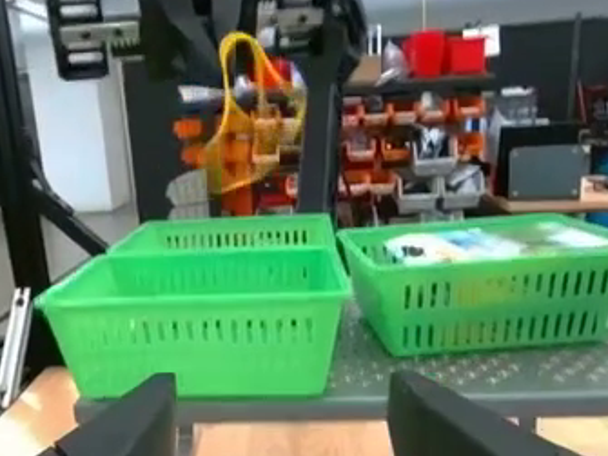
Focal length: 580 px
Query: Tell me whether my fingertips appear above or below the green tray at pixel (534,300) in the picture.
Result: below
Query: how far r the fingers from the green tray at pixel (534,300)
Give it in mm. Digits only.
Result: 257
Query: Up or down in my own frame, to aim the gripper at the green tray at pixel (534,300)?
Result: down
